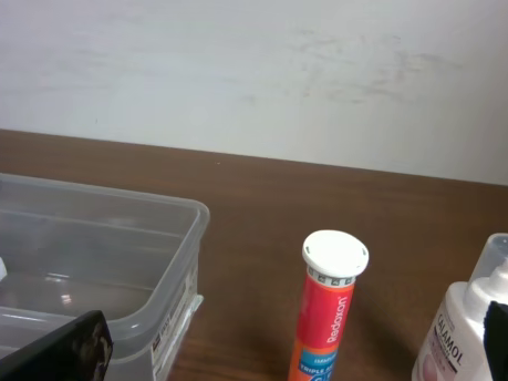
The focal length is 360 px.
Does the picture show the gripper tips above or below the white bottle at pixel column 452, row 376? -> above
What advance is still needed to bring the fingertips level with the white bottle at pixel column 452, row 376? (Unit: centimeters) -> around 8 cm
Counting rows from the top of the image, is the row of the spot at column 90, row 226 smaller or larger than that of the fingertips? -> smaller
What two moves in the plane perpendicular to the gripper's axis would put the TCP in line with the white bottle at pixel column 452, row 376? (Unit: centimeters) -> 10 cm to the right; 12 cm down
